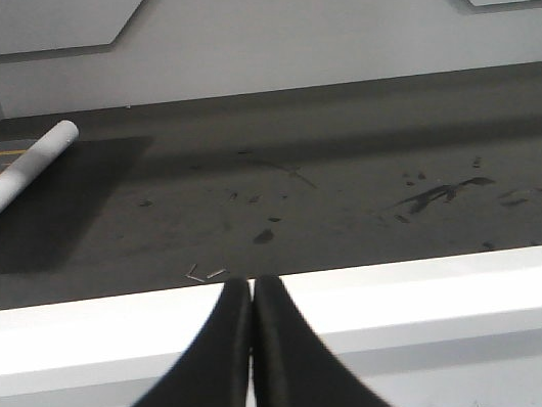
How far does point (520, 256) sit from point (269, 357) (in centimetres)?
36.3

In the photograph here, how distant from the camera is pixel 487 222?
49.1cm

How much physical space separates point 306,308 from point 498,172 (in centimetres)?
34.7

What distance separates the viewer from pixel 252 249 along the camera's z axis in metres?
0.477

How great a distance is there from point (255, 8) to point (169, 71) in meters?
0.216

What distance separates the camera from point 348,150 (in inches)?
27.53

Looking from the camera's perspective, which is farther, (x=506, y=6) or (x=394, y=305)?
(x=506, y=6)

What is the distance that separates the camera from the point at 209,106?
0.994m

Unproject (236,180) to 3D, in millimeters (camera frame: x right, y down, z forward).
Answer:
(-43, -29, 632)

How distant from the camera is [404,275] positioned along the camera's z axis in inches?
15.12

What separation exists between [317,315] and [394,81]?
0.808m

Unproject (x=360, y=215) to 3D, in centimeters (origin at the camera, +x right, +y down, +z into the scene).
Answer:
(9.2, 1.2, 52.1)

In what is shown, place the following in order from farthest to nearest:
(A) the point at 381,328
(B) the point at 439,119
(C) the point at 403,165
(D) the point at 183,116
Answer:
(D) the point at 183,116
(B) the point at 439,119
(C) the point at 403,165
(A) the point at 381,328

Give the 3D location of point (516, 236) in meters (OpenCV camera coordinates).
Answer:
(0.219, 0.029, 0.464)

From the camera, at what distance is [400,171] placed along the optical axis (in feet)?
2.030

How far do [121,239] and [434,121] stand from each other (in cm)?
52.0

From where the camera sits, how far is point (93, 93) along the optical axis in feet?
3.403

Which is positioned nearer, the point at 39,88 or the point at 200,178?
the point at 200,178

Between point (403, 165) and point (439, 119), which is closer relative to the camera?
point (403, 165)

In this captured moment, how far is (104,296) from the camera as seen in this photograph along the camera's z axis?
42.6 centimetres

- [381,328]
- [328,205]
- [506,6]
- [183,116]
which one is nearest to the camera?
[381,328]

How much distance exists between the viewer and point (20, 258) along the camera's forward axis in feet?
1.611

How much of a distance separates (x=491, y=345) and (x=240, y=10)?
0.811 metres
